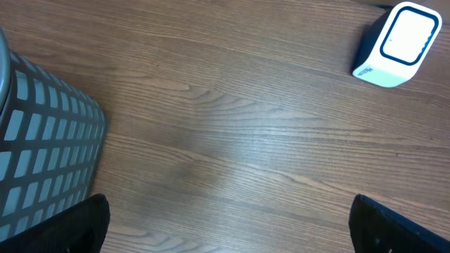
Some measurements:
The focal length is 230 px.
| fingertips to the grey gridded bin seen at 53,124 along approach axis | 15.1 cm. |
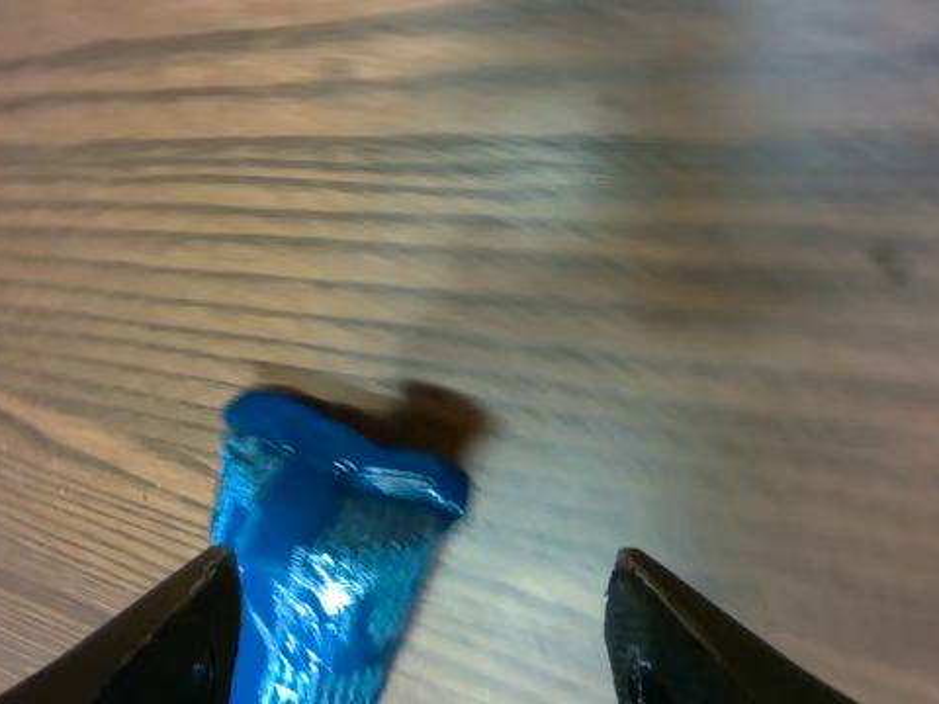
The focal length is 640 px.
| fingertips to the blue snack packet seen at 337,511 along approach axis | 3.6 cm. |
